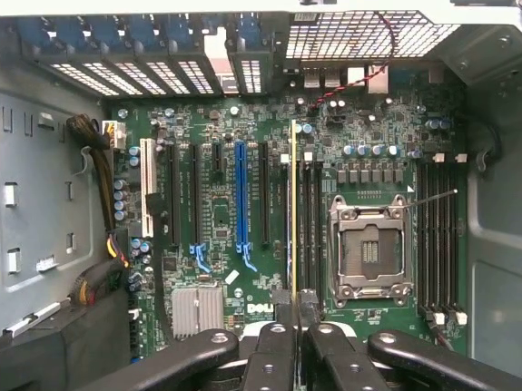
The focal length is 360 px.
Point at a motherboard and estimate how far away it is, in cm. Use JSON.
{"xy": [250, 198], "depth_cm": 32.7}
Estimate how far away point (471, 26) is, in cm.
22.7
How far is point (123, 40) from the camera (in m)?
0.211
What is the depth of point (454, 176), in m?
0.329
